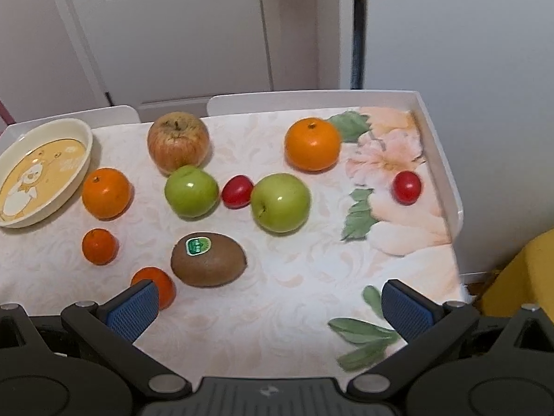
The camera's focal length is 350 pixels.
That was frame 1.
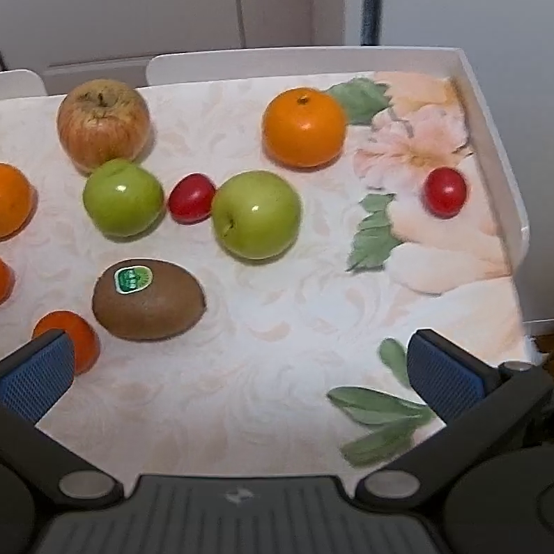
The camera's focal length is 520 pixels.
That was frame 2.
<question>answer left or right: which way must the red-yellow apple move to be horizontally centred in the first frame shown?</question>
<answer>right</answer>
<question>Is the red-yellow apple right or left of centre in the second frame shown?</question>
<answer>left</answer>
